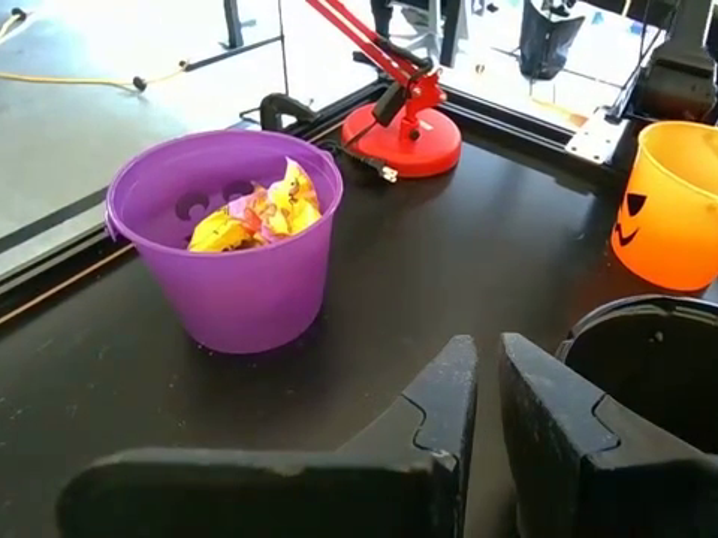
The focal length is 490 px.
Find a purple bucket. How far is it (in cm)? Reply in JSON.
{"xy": [243, 293], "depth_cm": 30.8}
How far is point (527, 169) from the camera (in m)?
0.609
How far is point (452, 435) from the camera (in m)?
0.063
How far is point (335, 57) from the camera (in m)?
2.855
